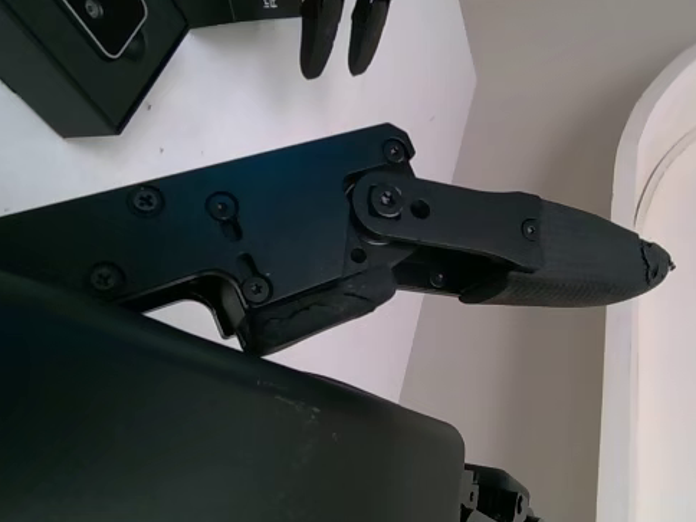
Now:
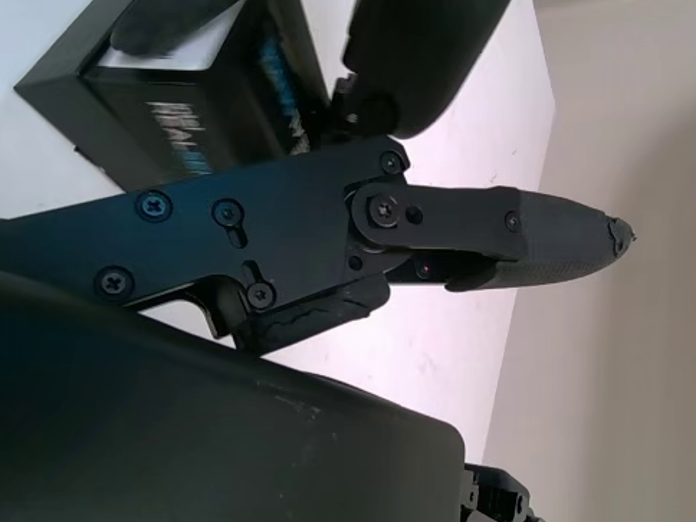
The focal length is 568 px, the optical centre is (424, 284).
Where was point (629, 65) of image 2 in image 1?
[550, 48]
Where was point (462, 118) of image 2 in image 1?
[380, 80]
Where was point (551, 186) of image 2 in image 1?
[471, 160]
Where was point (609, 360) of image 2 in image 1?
[522, 324]
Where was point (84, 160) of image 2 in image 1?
out of view
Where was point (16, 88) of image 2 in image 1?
out of view
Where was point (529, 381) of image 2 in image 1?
[448, 345]
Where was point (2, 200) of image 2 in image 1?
out of view
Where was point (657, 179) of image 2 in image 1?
[572, 155]
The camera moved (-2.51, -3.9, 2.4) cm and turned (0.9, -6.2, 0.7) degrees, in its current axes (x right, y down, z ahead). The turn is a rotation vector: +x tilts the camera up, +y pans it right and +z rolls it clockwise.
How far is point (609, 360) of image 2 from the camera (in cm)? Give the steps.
Match in image 1: (522, 324)
Lens distortion: small
Corrected for the turn = (522, 324) rotated by (-0.9, 6.2, -0.7) degrees = (587, 332)
Disparity in y = 332 - 360 = -28 px
Pixels from centre = 332 - 284 = 48 px
Depth = (focal length * move down - pixels from centre * move ahead) / disparity = (568 * (-3.9) - 48 * 2.4) / (-28) = (-2215.2 - 115.2) / (-28) = -2330.4 / (-28) = 83.2 cm
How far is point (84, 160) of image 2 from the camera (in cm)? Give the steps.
Match in image 1: out of view, so can't triangulate
Depth by eye ~ 23.1 cm
